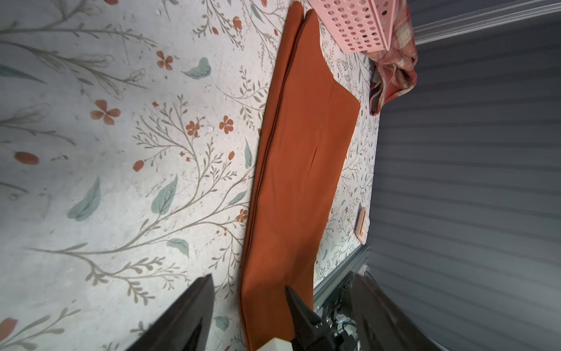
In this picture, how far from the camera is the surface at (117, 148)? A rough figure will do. The distance from the camera to the surface at (117, 148) is 0.13 m.
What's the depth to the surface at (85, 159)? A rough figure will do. In camera coordinates, the surface at (85, 159) has a depth of 0.12 m.
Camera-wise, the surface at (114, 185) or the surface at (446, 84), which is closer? Of the surface at (114, 185) and the surface at (446, 84), the camera is closer to the surface at (114, 185).
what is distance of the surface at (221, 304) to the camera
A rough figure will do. The z-distance from the camera to the surface at (221, 304) is 0.21 m.
